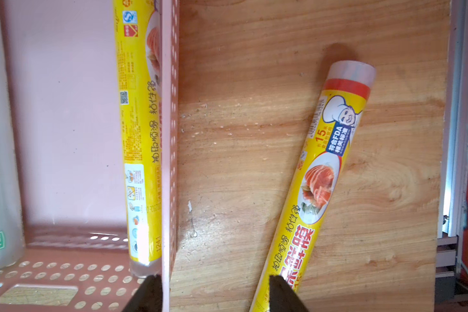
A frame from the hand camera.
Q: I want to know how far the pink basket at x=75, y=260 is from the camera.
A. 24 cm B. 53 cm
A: A. 24 cm
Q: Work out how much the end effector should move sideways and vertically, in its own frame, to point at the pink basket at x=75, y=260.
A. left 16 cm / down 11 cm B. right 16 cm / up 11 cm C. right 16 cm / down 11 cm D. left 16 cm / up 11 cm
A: A. left 16 cm / down 11 cm
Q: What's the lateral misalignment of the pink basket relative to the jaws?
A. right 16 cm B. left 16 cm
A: B. left 16 cm
